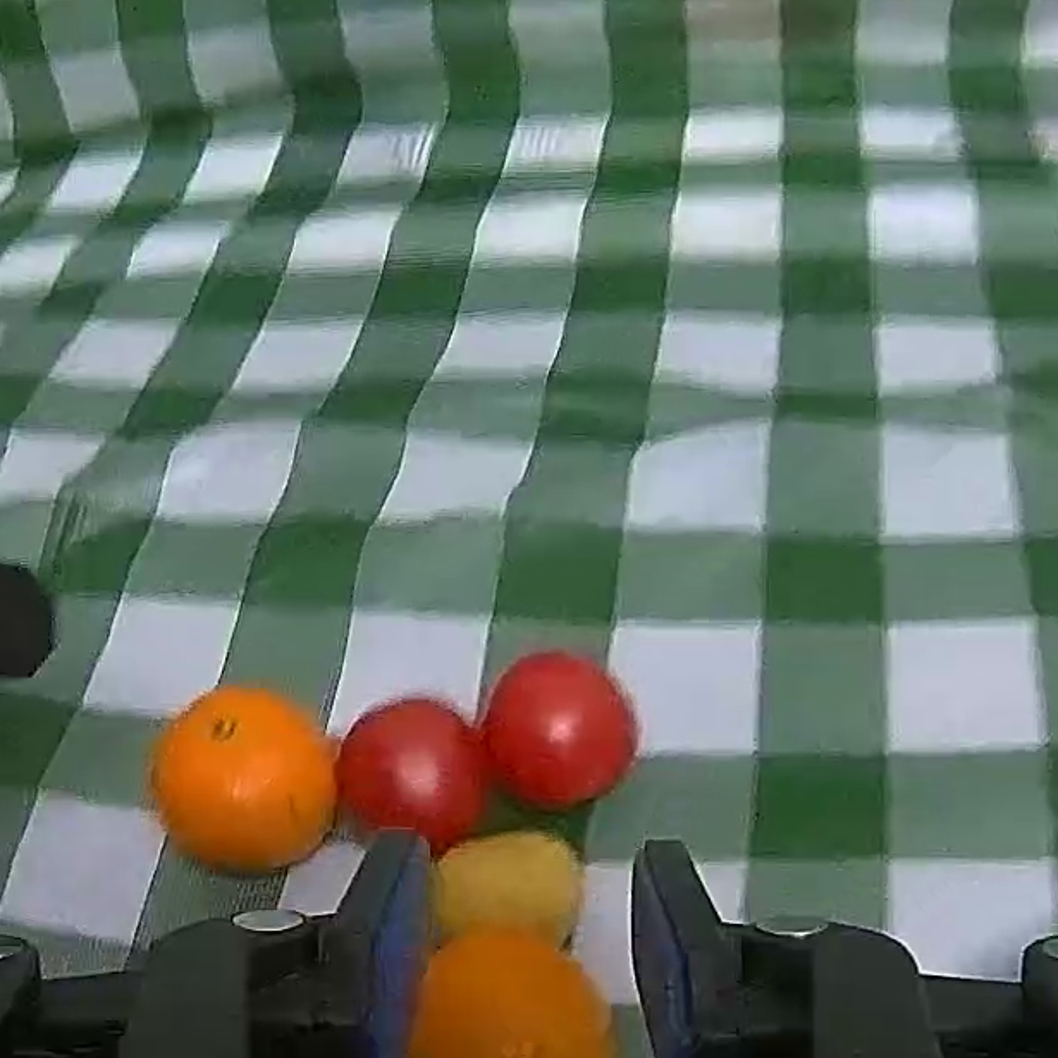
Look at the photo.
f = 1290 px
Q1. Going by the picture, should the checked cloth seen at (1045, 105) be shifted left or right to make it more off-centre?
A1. right

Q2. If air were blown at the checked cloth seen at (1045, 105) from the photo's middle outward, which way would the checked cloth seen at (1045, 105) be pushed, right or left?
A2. right

